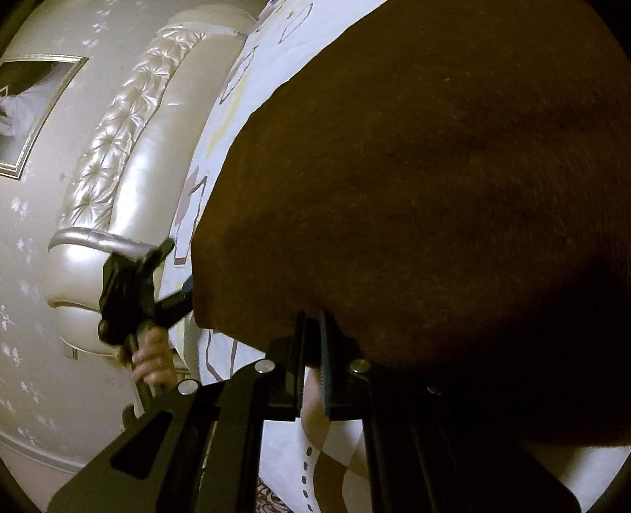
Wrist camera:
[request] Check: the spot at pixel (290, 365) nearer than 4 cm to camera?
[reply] no
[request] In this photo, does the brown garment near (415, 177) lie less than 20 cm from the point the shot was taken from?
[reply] yes
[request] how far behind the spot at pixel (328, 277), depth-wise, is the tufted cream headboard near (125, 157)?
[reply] approximately 58.4 cm
